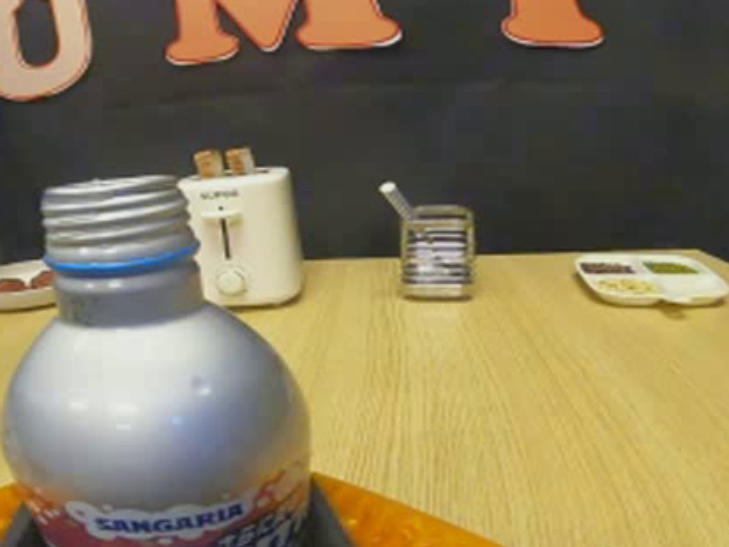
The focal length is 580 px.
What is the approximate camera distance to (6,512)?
3.96 inches

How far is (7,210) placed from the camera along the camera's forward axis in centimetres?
91.2

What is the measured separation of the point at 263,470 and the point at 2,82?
1050mm

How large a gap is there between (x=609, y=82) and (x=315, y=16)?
0.466m

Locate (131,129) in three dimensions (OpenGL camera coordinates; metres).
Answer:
(-0.363, 0.273, -0.853)

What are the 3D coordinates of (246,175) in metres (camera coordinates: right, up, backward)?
(-0.119, 0.117, -0.582)

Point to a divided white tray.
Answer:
(652,279)

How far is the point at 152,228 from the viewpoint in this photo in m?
0.093

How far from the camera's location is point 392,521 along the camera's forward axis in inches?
4.73

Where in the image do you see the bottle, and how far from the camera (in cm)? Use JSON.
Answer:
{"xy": [156, 447], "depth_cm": 8.9}

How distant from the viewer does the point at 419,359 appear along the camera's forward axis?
0.425 meters

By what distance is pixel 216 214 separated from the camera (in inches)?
21.46

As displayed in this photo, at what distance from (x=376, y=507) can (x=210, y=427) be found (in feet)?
0.183

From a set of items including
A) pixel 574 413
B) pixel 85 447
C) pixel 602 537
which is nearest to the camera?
pixel 85 447

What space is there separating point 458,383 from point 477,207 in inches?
21.05

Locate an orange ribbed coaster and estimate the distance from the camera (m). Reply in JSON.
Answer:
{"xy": [428, 544], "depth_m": 0.110}

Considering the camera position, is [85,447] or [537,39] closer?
[85,447]

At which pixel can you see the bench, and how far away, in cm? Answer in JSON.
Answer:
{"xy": [604, 420], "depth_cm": 31.5}

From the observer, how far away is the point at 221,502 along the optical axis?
3.75 inches

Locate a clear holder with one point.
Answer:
(435,251)

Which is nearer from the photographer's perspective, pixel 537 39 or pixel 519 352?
pixel 519 352

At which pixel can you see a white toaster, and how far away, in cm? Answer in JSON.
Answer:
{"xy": [246, 237], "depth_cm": 56.0}

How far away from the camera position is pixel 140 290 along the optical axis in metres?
0.093
